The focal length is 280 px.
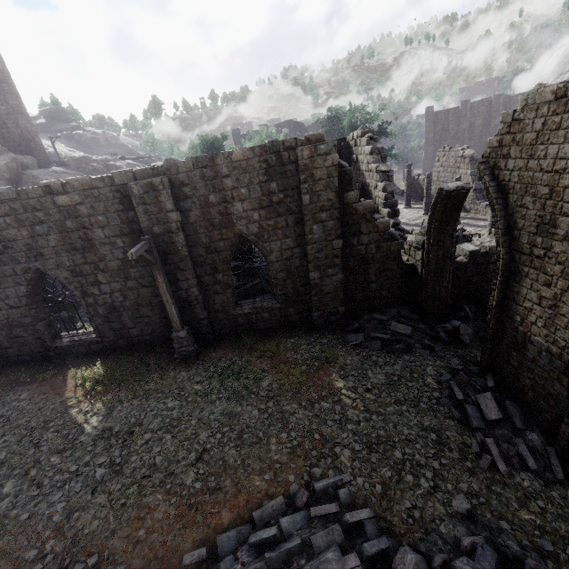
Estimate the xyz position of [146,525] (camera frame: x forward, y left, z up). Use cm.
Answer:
(600, 291, -509)

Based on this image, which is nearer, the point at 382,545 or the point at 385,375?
the point at 382,545

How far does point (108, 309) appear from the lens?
1118 centimetres

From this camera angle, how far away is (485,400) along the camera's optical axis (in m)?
7.61

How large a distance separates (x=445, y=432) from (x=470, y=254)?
285 inches

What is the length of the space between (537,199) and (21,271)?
15.6 metres

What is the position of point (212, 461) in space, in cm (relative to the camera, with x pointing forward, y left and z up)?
(711, 181, -443)

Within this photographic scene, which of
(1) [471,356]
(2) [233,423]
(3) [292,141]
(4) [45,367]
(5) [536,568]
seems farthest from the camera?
(4) [45,367]

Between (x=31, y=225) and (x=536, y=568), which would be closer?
(x=536, y=568)

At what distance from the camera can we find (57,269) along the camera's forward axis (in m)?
10.4

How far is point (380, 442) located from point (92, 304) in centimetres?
1104

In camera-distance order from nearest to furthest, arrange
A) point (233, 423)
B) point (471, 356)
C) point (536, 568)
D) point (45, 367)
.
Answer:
point (536, 568) < point (233, 423) < point (471, 356) < point (45, 367)

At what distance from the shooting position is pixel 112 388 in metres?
9.85

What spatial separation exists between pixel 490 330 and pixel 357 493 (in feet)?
18.1

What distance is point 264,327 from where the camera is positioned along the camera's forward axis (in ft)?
39.8

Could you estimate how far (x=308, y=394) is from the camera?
880 centimetres

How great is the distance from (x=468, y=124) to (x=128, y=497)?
59841 millimetres

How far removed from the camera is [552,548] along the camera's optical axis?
533 centimetres

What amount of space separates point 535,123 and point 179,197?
958 cm

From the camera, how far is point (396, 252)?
36.8 ft

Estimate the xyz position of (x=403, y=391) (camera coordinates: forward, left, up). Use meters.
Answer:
(8.56, -3.57, -3.22)

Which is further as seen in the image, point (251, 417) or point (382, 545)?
point (251, 417)

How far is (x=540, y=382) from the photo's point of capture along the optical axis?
675 cm
